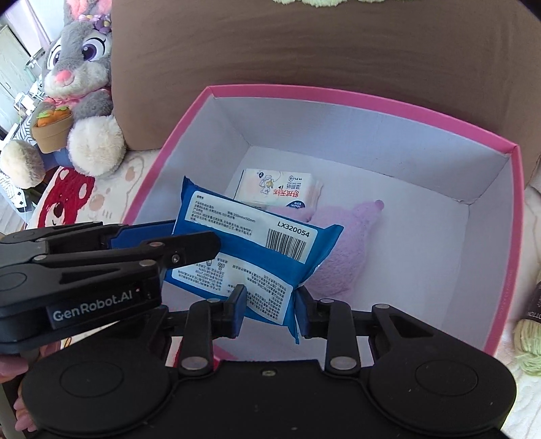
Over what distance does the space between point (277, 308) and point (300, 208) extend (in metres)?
0.124

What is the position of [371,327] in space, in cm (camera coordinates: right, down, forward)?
(3.9, 3.6, 8.5)

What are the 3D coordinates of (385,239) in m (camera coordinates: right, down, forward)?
(0.111, 0.005, 0.221)

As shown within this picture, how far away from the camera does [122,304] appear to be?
8.2 centimetres

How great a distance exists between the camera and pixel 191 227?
0.555 feet

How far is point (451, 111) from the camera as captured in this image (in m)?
0.133

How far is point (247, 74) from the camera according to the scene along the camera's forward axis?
202 mm

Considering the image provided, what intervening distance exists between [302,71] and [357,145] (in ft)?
0.276

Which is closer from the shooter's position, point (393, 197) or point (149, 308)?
point (149, 308)

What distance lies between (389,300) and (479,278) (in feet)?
0.285

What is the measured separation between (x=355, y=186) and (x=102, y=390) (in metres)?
0.258

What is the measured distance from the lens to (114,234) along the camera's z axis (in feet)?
0.484

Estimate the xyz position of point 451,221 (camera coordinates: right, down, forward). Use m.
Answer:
(0.180, -0.012, 0.199)

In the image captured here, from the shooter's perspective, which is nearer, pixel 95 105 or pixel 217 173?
pixel 217 173

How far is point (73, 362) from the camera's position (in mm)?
46

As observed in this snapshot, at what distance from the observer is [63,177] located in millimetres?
480

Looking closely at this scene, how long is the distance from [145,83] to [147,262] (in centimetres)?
29.7

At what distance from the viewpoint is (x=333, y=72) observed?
0.537 ft

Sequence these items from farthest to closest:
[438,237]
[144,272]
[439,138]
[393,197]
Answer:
1. [393,197]
2. [438,237]
3. [439,138]
4. [144,272]

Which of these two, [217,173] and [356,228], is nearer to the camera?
[356,228]

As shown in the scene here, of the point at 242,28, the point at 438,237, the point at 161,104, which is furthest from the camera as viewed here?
the point at 161,104

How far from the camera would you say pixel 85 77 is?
0.997 feet

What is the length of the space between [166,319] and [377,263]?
191mm
